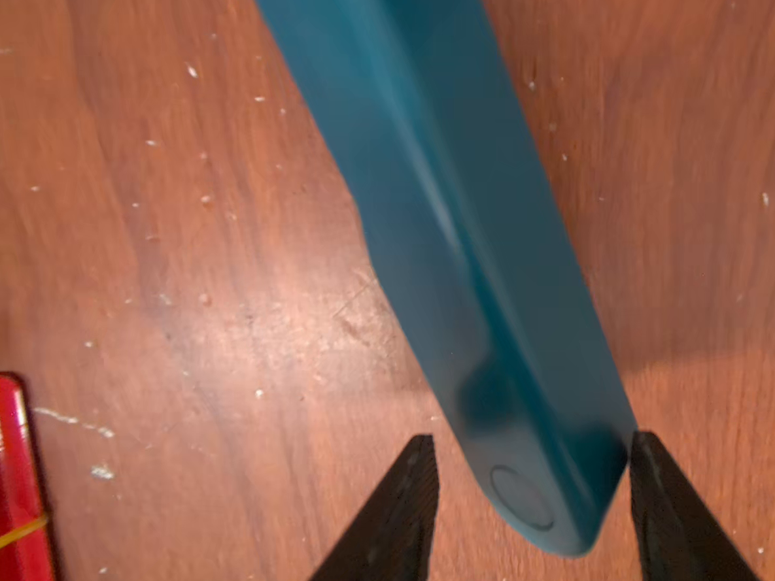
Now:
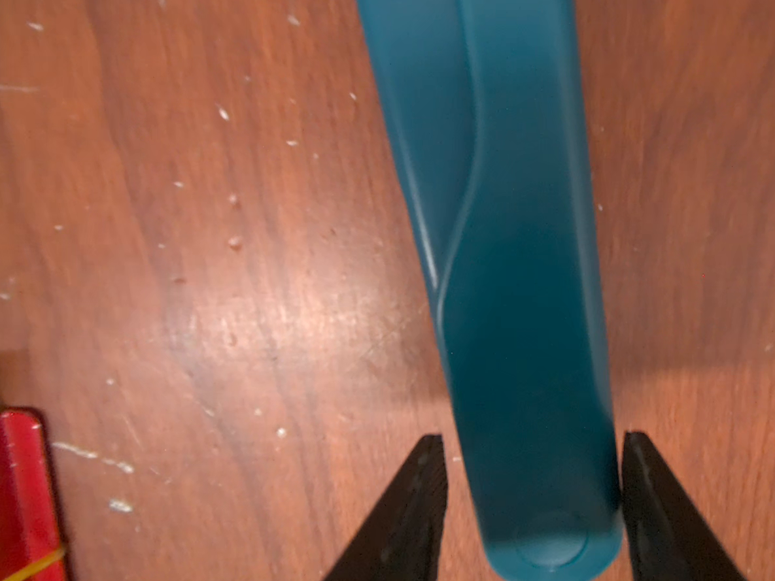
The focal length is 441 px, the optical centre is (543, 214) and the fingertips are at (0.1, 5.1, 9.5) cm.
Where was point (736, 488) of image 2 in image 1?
[716, 445]
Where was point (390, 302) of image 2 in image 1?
[362, 258]
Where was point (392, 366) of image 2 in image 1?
[366, 324]
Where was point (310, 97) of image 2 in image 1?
[276, 52]
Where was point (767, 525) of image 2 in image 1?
[750, 484]
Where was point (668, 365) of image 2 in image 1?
[640, 318]
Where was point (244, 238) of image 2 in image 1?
[216, 196]
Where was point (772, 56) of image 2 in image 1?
[725, 1]
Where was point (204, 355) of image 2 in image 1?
[180, 316]
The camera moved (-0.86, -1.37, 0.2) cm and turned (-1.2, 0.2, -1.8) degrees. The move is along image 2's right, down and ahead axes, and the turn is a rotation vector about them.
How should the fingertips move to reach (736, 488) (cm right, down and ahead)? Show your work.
Same point in image 1: (716, 445)
Lens distortion: small
Without the rotation = (716, 445) rotated by (1.2, -0.2, 1.8) degrees = (705, 438)
Shift in y = 438 - 488 = -50 px
Pixels from centre = 438 - 214 = 224 px
Depth = (focal length · move down - pixels from centre · move ahead) / shift = (441 · (-1.37) - 224 · 0.2) / (-50) = (-604.17 - 44.8) / (-50) = -648.97 / (-50) = 13.0 cm
Right of the camera ≈ 5.7 cm
Down from the camera ≈ 7.6 cm
From the fingertips = (right, down, depth) - fingertips = (5.7, 7.6, 13.0) - (0.1, 5.1, 9.5) = (5.6, 2.5, 3.5) cm
If I closed now, would that point be between the fingertips? no
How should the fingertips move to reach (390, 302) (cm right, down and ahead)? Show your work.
Same point in image 1: (362, 258)
Lens distortion: small
Without the rotation = (362, 258) rotated by (1.2, -0.2, 1.8) degrees = (359, 243)
Shift in y = 243 - 302 = -59 px
Pixels from centre = 243 - 214 = 29 px
Depth = (focal length · move down - pixels from centre · move ahead) / shift = (441 · (-1.37) - 29 · 0.2) / (-59) = (-604.17 - 5.8) / (-59) = -609.97 / (-59) = 10.3 cm
Right of the camera ≈ -3.6 cm
Down from the camera ≈ 1.9 cm
From the fingertips = (right, down, depth) - fingertips = (-3.6, 1.9, 10.3) - (0.1, 5.1, 9.5) = (-3.7, -3.2, 0.8) cm
If I closed now, would that point be between the fingertips? no
